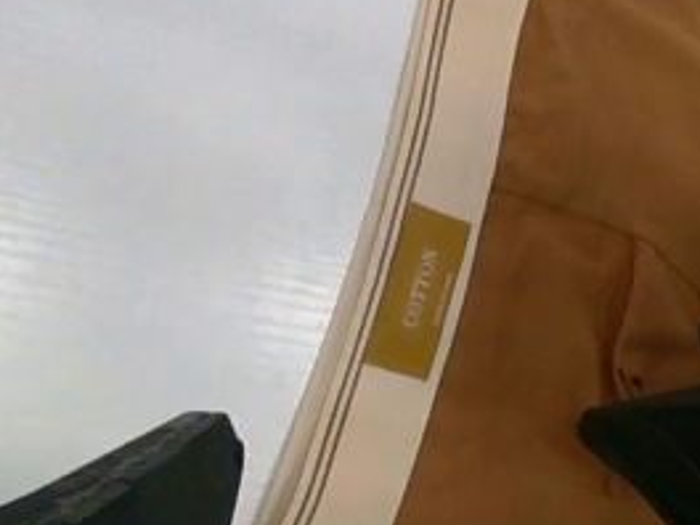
Estimate depth: the spot at pixel (70, 168). [meters] Just the number.
Answer: 0.329
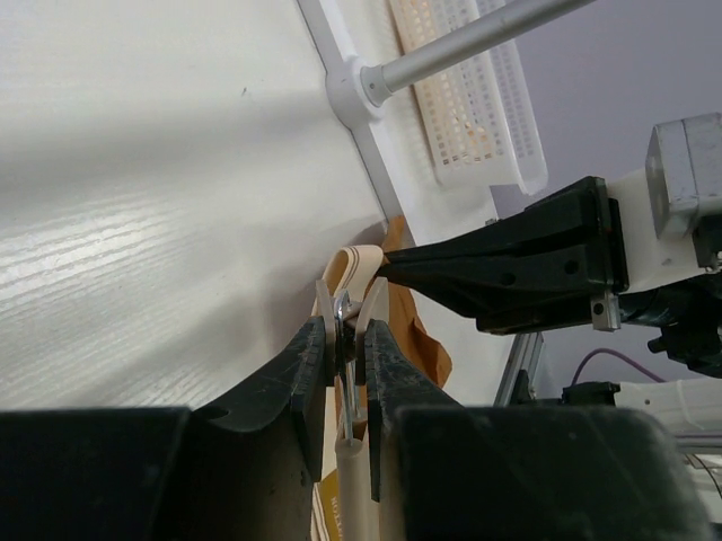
Estimate depth: the spot at pixel (143, 45). [meters] Just the number.
Answer: 0.224
